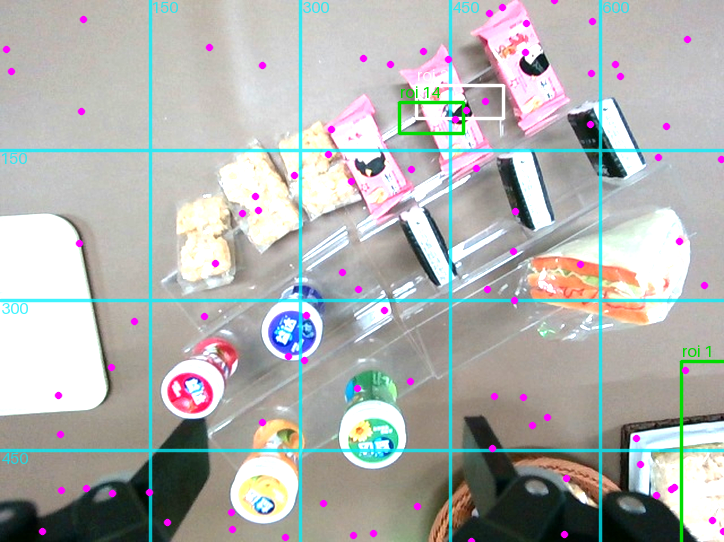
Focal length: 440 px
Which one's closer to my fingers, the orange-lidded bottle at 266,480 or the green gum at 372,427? the green gum
